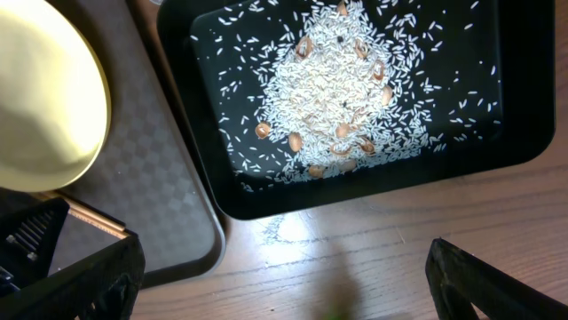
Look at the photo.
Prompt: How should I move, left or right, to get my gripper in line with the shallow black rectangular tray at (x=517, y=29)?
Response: Right for the shallow black rectangular tray at (x=517, y=29).

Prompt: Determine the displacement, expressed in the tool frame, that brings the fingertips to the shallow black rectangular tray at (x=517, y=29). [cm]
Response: The hand-frame displacement from the fingertips to the shallow black rectangular tray at (x=517, y=29) is 18.0 cm to the right, 7.0 cm up and 16.9 cm forward.

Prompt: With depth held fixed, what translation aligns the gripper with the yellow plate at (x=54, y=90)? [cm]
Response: Adjust 21.5 cm to the left and 1.8 cm up.

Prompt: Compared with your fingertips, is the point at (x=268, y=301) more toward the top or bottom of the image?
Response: The point at (x=268, y=301) is closer to the bottom edge than the fingertips.

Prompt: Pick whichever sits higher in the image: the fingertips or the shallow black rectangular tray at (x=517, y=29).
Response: In the image, the shallow black rectangular tray at (x=517, y=29) appears higher than the fingertips.

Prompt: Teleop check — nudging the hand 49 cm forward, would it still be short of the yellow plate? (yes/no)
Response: no

